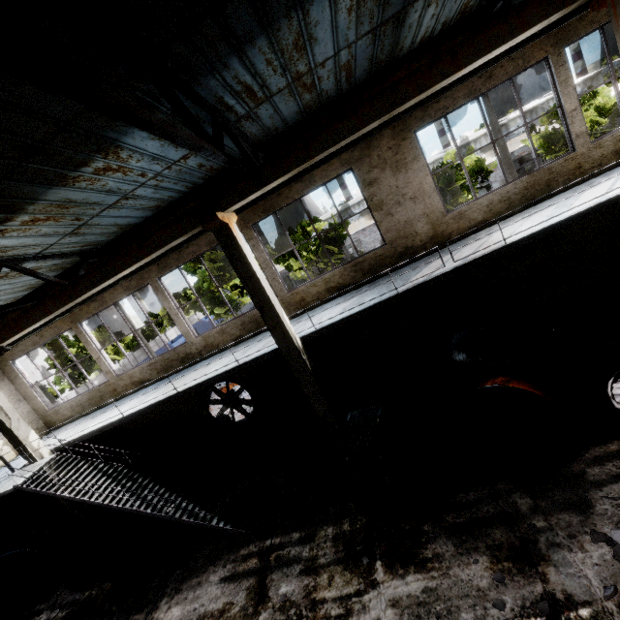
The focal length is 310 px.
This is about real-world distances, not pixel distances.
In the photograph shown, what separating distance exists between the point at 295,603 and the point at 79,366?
1202cm

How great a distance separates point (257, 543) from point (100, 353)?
954 cm

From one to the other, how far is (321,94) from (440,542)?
35.6ft

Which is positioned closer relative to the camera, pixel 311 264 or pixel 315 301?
pixel 315 301

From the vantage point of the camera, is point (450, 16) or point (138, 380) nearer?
point (450, 16)

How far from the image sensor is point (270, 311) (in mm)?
7918

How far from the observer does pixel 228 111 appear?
6.85m

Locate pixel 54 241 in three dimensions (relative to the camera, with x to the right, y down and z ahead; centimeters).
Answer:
(-724, -194, 880)

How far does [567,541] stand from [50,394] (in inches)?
1898

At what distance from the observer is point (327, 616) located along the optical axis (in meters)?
5.87

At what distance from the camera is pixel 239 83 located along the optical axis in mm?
6082

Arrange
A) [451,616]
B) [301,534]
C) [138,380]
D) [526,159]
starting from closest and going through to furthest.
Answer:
[451,616]
[301,534]
[138,380]
[526,159]

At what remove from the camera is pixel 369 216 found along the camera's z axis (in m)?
34.4

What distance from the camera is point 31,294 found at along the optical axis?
478 inches

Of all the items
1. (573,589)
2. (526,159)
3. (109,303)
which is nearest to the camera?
(573,589)

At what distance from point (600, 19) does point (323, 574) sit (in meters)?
14.9

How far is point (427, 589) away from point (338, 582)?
1.82 metres

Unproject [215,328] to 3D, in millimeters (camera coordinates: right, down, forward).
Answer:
(-3573, 715, 11727)

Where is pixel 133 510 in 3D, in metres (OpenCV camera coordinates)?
(-4.88, 5.52, 8.55)

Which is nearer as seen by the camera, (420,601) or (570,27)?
(420,601)

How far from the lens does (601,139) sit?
866 centimetres

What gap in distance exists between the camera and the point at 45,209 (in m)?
6.92

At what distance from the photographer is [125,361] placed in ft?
148
